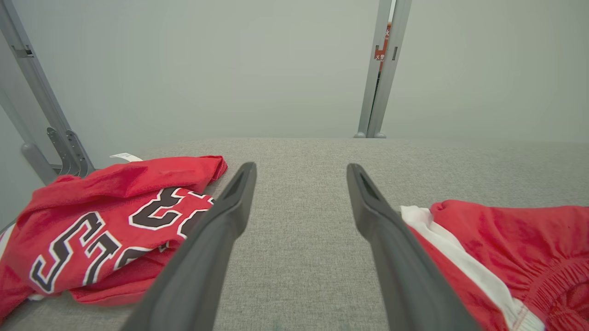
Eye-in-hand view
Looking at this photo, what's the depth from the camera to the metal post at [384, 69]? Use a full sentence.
The camera is separated from the metal post at [384, 69] by 63.1cm.
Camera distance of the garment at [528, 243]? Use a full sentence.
The camera sees the garment at [528, 243] at a depth of 17.5cm.
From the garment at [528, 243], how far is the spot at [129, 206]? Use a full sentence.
The straight-line distance between the garment at [528, 243] and the spot at [129, 206] is 34.8cm.
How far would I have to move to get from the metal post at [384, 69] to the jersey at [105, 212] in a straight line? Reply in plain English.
Straight-line distance, the metal post at [384, 69] to the jersey at [105, 212]: 67.7cm.
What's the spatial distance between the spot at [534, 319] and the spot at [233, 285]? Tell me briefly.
Straight-line distance, the spot at [534, 319] to the spot at [233, 285]: 21.6cm.
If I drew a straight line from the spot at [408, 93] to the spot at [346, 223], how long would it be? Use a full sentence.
In the real scene, the spot at [408, 93] and the spot at [346, 223] are separated by 57.2cm, point to point.
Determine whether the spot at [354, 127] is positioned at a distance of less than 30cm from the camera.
no
